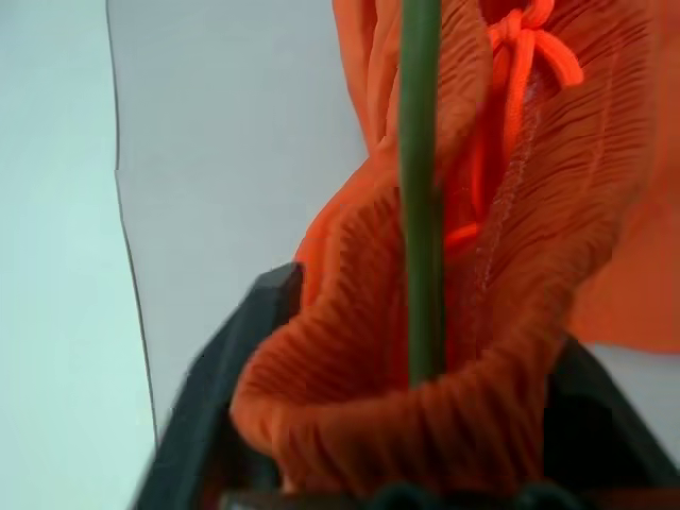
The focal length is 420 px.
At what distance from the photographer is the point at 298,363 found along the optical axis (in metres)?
0.06

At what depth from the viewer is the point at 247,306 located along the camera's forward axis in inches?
2.89

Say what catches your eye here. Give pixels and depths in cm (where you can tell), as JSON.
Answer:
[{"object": "bunched fabric", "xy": [351, 425], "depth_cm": 6.1}, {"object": "thin olive wire hanger", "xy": [421, 213]}]

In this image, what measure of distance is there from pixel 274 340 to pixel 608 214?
0.187 feet

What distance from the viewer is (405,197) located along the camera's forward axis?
69 mm

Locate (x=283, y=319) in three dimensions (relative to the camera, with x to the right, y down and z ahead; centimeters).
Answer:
(-0.9, 1.1, 6.9)

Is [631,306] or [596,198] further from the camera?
[631,306]

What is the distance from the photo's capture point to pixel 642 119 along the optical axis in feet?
0.25

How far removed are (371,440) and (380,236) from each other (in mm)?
32

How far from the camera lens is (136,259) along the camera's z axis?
1.054 feet

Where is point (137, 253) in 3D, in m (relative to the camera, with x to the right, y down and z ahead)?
(-0.155, -0.001, 0.322)

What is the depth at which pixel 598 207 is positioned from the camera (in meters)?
0.07

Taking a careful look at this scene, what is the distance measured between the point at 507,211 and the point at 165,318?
27.2 cm

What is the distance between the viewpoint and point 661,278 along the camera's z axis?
0.550 feet

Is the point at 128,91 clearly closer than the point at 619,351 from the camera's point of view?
No

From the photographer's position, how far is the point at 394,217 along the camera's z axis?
2.79 inches
